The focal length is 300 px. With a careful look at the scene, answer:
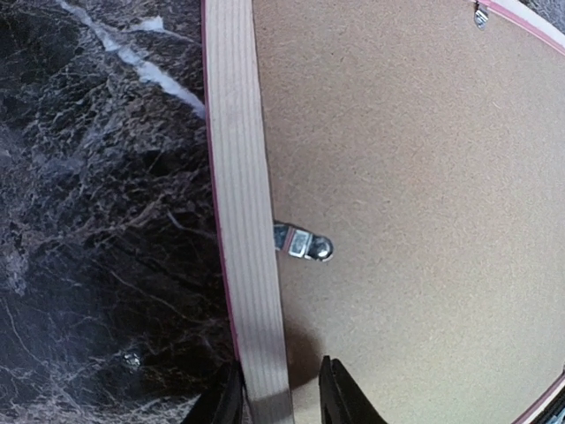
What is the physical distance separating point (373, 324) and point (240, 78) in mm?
102

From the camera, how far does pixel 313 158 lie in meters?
0.101

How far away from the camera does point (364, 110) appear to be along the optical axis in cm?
10.3

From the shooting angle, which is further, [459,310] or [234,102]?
[459,310]

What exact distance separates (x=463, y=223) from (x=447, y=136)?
1.52 inches

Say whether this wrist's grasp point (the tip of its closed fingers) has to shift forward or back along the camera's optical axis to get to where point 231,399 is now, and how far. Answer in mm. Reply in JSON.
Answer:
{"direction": "back", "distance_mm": 19}

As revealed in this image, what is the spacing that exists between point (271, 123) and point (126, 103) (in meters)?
0.049

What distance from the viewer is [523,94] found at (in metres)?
0.122

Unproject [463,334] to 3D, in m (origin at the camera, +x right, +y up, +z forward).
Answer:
(0.093, -0.060, 0.122)

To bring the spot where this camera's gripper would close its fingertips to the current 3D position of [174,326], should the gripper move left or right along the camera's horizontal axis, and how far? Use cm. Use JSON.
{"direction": "left", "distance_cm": 3.7}

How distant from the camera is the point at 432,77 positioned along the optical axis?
10.9cm

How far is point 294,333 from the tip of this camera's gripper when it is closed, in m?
0.016

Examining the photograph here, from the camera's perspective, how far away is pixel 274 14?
0.094 m

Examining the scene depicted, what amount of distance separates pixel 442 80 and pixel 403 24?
0.098 ft

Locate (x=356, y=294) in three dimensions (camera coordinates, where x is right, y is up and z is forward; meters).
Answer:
(0.030, -0.030, 0.107)

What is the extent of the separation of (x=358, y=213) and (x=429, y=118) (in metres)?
0.051

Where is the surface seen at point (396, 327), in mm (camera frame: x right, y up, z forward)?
(50, -47, 113)

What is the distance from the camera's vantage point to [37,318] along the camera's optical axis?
8.2 centimetres

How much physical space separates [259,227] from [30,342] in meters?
0.099

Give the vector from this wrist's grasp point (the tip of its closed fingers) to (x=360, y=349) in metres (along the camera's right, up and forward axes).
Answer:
(0.032, 0.000, 0.017)

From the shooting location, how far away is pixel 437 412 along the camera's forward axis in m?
0.124

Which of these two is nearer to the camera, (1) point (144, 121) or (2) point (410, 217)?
(1) point (144, 121)

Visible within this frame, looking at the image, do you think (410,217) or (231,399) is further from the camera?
(410,217)

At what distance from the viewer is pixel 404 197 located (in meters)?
0.109

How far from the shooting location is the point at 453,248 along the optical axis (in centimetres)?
11.6
